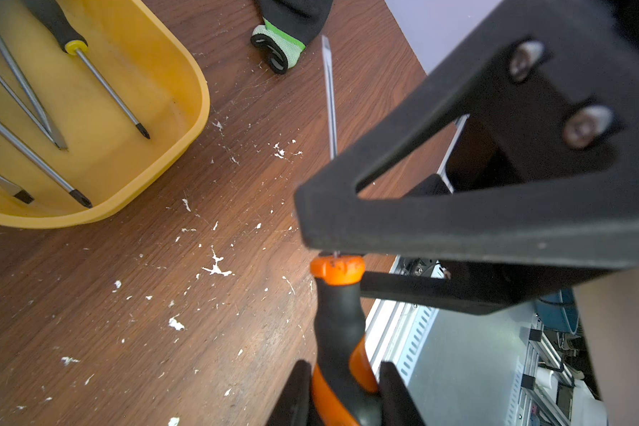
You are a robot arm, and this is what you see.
Input: Shifting the gripper to the camera's right: is that moving closer to the thin screwdriver at column 57, row 177?
Output: no
Input: If this photo were printed on thin paper and viewed from the printed side, on which side would the black-and-yellow screwdriver at column 71, row 46 be: left or right?
Output: left
Input: A box must be placed so both the orange-and-black screwdriver at column 347, row 401 and the black-and-yellow screwdriver at column 71, row 46 are to its right in the image. Which one should it sit just beside, the orange-and-black screwdriver at column 347, row 401 or the black-and-yellow screwdriver at column 71, row 46?
Output: the black-and-yellow screwdriver
Input: If the only one of the black-and-yellow screwdriver at column 71, row 46 and the orange-and-black screwdriver at column 347, row 401 left unmoved is the one nearest the lens, is the black-and-yellow screwdriver at column 71, row 46 left unmoved?
Output: no
Input: If the only one of the orange-and-black screwdriver at column 347, row 401 and the black-and-yellow screwdriver at column 71, row 46 left unmoved is the one nearest the lens, is the black-and-yellow screwdriver at column 71, row 46 left unmoved?
Output: no
Input: A curtain drawn across the picture starting from the left side would cover which first, the orange-and-black screwdriver at column 347, row 401 or the thin screwdriver at column 57, row 177?
Output: the thin screwdriver
